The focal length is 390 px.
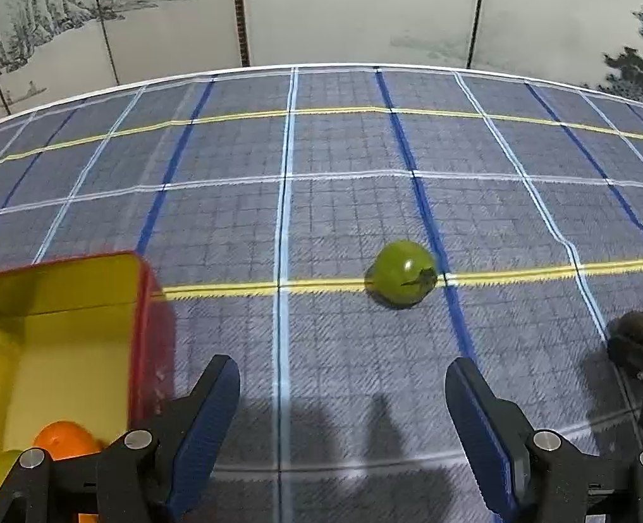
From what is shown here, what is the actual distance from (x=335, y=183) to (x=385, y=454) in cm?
20.4

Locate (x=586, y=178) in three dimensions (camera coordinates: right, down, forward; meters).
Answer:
(0.257, -0.082, 0.308)

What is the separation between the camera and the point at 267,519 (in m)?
0.151

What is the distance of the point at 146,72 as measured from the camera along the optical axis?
88.1cm

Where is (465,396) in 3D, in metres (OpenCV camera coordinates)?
(0.040, 0.038, 0.098)

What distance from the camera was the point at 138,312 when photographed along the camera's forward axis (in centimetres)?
17.2

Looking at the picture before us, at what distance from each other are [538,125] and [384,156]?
20.4 cm

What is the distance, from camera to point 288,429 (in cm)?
18.1

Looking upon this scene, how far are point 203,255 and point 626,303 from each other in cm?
30.5

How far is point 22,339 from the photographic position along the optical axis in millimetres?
209

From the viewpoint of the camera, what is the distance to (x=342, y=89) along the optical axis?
0.411 meters

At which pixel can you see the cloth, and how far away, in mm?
(314,186), 298 mm

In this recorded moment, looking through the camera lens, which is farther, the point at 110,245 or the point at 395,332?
the point at 110,245

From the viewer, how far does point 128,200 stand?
0.298 meters

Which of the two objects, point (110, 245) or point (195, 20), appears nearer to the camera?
point (110, 245)

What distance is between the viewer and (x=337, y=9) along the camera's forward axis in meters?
0.672

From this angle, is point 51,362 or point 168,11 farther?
point 168,11

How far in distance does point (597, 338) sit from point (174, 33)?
97.5cm
